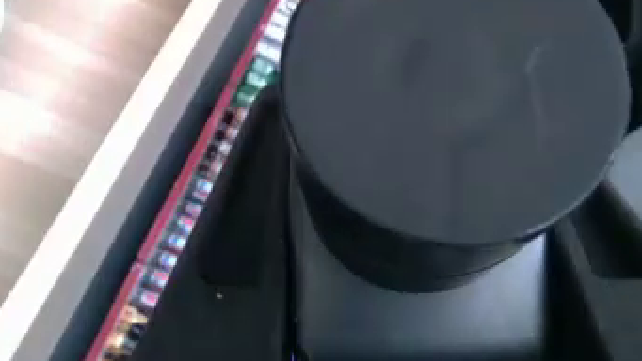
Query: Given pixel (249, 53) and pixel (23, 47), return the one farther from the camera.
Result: pixel (249, 53)
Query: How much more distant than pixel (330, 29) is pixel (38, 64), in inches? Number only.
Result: 23.5
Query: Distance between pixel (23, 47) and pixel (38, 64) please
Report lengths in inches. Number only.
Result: 1.0
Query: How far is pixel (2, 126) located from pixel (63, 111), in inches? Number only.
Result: 2.3
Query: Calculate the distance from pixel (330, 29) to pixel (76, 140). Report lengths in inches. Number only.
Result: 25.0
